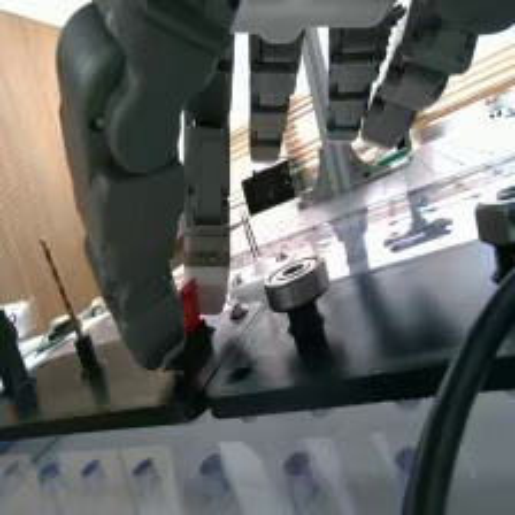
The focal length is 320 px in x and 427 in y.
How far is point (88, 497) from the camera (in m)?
0.092
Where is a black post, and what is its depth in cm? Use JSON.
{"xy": [309, 327], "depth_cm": 11.1}
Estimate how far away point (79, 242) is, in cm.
271.4
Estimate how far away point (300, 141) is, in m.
2.427
